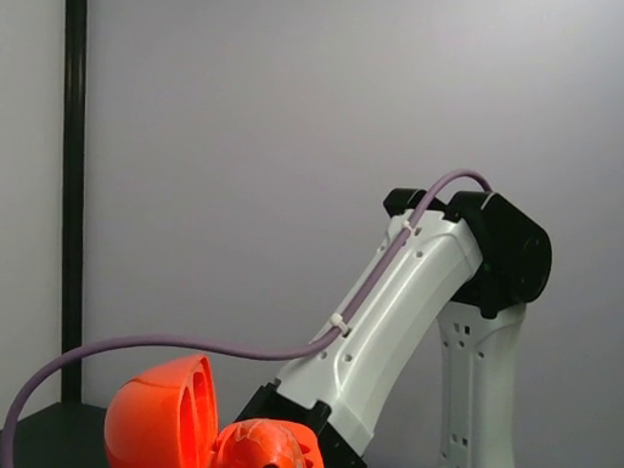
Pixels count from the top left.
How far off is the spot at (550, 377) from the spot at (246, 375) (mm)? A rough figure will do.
~483mm.
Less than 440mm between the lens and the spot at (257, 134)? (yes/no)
No.
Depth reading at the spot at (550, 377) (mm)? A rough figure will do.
~800mm.
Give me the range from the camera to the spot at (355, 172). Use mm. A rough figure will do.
~859mm.
